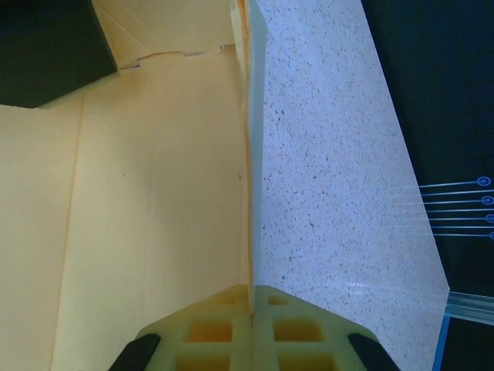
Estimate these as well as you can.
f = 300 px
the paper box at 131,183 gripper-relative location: Left by 2.3 inches, up by 0.3 inches, forward by 2.6 inches.
